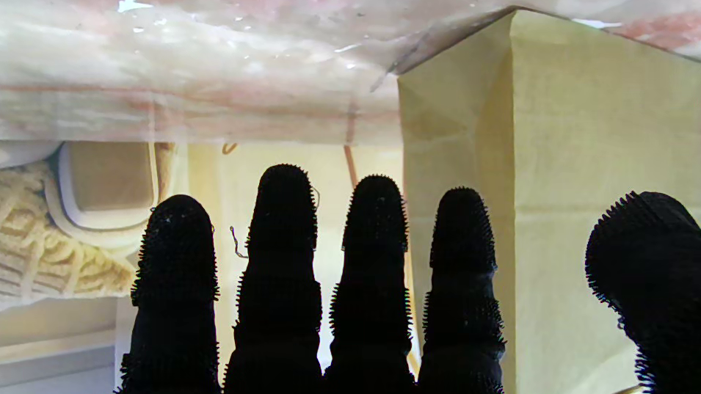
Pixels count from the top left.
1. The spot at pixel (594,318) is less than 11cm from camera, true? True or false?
false
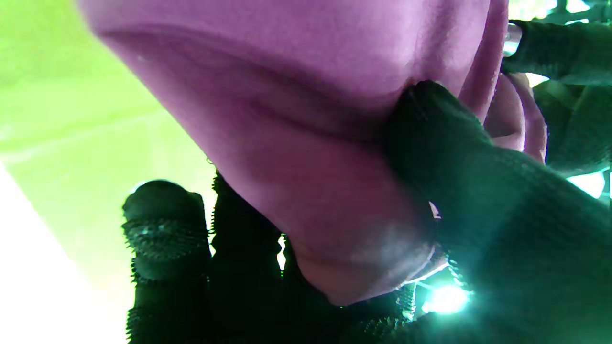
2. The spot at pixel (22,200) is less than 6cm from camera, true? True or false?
false
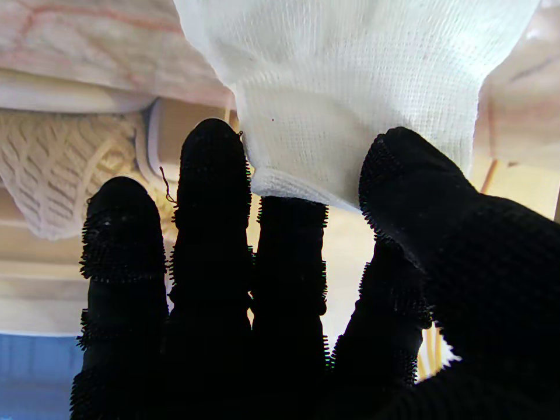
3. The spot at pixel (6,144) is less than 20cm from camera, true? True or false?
false
